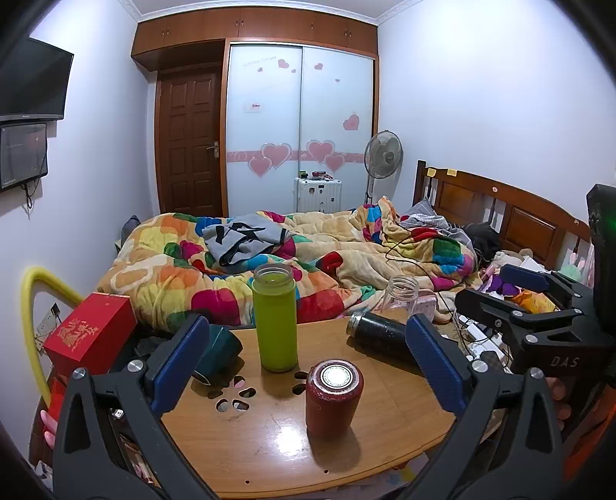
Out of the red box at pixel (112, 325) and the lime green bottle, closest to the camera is the lime green bottle.
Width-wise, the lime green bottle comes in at 5.9 cm.
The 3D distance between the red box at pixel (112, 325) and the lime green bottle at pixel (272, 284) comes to 45.7 cm.
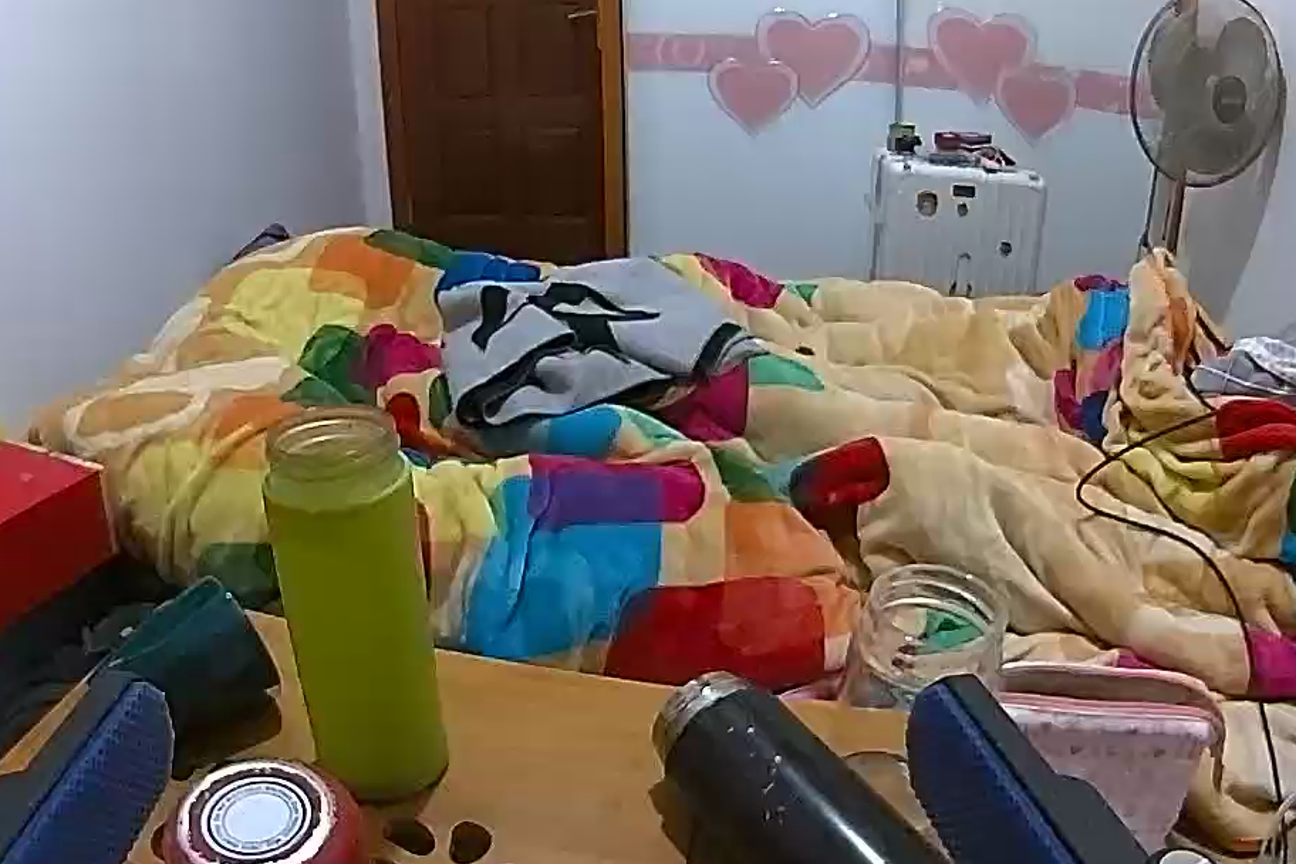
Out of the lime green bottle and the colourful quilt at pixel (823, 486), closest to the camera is the lime green bottle.
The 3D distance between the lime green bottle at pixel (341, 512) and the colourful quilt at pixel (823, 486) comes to 51.7 cm.
